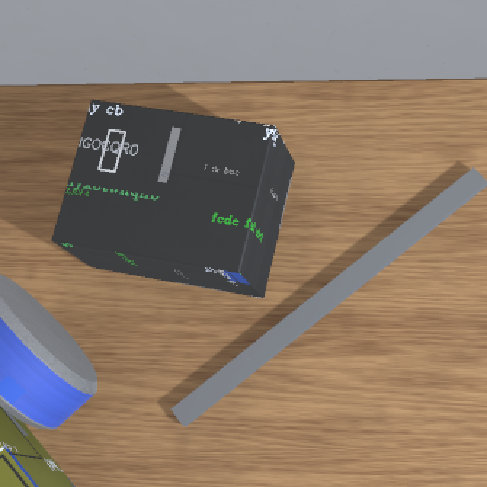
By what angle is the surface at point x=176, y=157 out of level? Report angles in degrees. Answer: 0 degrees
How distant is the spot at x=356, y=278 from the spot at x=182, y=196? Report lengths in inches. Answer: 4.0 in
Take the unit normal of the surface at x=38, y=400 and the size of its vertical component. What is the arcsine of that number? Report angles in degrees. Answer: 30 degrees
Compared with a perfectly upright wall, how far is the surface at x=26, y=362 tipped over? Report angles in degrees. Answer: 56 degrees
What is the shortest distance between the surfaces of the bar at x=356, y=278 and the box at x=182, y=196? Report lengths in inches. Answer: 0.7 in
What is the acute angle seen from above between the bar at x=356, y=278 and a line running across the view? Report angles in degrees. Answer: 36 degrees
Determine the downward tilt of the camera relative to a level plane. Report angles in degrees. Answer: 69 degrees
